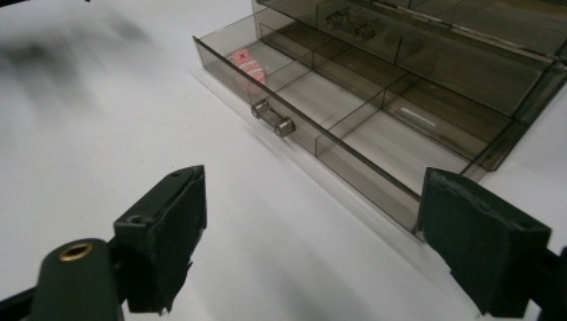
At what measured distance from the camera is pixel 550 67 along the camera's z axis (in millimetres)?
128

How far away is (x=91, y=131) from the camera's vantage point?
0.22 meters

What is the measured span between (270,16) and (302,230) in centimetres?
19.9

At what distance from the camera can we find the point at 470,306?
129 mm

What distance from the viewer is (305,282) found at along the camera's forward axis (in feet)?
0.46

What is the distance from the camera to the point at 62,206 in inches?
7.03

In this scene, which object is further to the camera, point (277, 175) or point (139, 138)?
point (139, 138)

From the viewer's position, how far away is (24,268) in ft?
0.51

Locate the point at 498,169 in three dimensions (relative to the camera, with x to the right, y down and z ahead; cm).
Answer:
(13.1, 0.5, 17.6)

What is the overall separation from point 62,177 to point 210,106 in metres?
0.11

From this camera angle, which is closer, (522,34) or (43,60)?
(522,34)

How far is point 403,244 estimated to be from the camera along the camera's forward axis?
0.15 meters

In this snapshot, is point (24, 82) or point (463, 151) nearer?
point (463, 151)

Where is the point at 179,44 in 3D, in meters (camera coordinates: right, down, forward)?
(-0.108, -0.121, 0.303)

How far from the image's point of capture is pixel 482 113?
163mm

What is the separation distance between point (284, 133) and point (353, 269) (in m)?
0.09

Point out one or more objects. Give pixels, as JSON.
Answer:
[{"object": "pink striped packet", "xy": [248, 66]}]

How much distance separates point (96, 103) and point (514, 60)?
290mm
